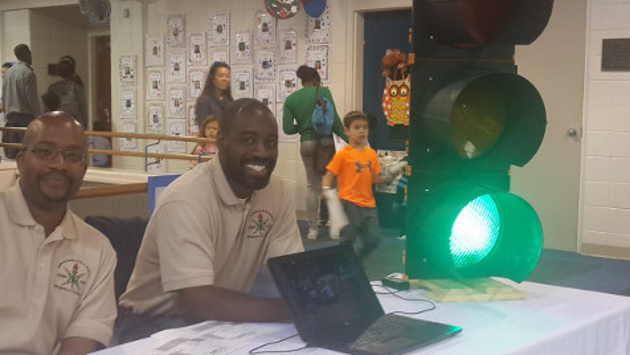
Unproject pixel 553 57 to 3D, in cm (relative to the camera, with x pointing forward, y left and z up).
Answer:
(774, -198, 100)

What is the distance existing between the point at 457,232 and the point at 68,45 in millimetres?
11211

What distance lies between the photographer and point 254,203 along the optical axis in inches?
108

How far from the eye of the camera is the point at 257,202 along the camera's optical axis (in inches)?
109

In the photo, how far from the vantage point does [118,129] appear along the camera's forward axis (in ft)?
37.7

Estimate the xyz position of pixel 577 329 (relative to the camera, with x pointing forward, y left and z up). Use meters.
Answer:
(2.36, -0.67, -0.39)

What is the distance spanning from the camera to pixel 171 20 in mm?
10616

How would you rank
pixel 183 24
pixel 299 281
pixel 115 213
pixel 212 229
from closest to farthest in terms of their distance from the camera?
pixel 299 281 < pixel 212 229 < pixel 115 213 < pixel 183 24

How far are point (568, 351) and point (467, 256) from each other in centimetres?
35

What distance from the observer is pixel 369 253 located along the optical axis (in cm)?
683

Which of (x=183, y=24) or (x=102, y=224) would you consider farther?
(x=183, y=24)

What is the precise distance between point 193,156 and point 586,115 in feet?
10.6

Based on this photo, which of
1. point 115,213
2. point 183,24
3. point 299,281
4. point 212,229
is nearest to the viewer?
point 299,281

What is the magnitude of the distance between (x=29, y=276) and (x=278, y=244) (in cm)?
83

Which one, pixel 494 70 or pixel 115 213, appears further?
pixel 115 213

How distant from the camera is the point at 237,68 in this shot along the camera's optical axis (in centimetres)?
1008

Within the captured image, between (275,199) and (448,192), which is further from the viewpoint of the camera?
(275,199)

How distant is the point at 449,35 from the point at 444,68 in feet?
0.30

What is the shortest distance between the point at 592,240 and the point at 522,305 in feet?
17.7

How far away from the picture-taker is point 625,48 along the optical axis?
7352 mm

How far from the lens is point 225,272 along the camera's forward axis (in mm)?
2738

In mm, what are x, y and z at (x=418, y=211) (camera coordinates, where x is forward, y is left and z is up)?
(2387, -269, -88)

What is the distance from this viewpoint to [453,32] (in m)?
2.32
